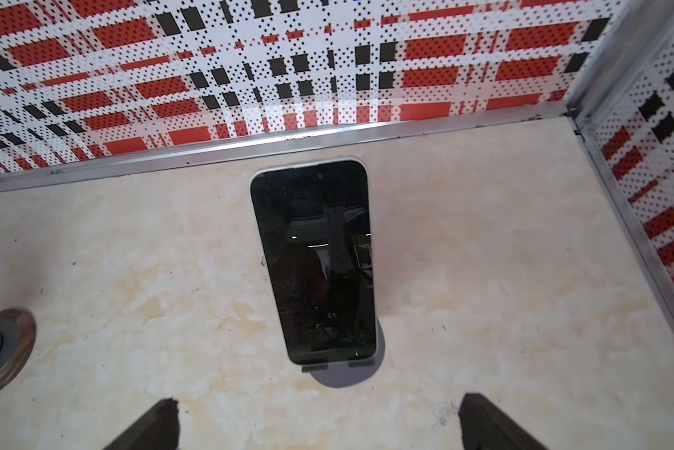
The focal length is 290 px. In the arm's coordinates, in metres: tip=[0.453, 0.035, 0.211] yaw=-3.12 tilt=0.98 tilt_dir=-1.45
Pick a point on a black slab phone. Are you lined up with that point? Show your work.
Black slab phone: pixel (316, 262)
Spot straight below the gripper: (349, 430)
Gap right in the picture ≈ -0.011 m
Gap up in the picture ≈ 0.089 m
Picture right, in the arm's axes = (cos(yaw), sin(yaw)) = (cos(-3.12), sin(-3.12)) = (-1.000, -0.022)
Picture up, in the arm's axes = (-sin(yaw), cos(yaw)) = (0.022, -1.000)
Move = gap right × picture right + gap up × picture up = -0.011 × (-1.000, -0.022) + 0.089 × (0.022, -1.000) = (0.013, -0.089) m
Target = tip + move = (0.453, 0.035) + (0.013, -0.089) = (0.466, -0.054) m
Distance to move = √(0.013² + (-0.089)²) = 0.090 m
Lined up (within 0.02 m)? 0.090 ≥ 0.02, so no
